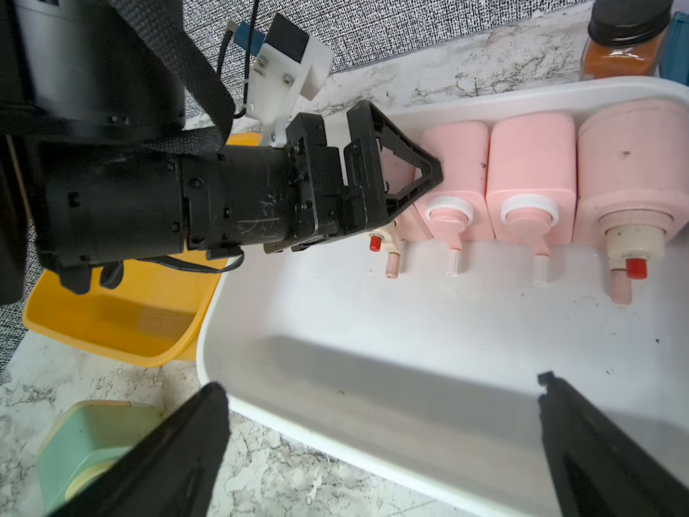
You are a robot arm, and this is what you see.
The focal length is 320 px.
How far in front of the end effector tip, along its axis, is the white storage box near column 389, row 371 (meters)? Estimated 0.126 m.
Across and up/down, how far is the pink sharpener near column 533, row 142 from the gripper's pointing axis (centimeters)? To center the pink sharpener near column 533, row 142 on the tool axis, the gripper moves 10.0 cm to the right and 3.4 cm up.
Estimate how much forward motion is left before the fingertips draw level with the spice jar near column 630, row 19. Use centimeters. Approximately 17.1 cm.
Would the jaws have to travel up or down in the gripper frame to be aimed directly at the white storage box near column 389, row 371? To aim directly at the white storage box near column 389, row 371, the end effector must shift, in its own frame, down.
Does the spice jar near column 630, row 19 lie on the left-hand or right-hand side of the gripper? Right, no doubt.
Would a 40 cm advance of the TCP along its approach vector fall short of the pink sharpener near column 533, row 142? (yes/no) no
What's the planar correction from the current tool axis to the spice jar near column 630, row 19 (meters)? In gripper coordinates, pointing the fingers straight at the spice jar near column 630, row 19 calls for a shift of 0.153 m to the right and 0.102 m up.
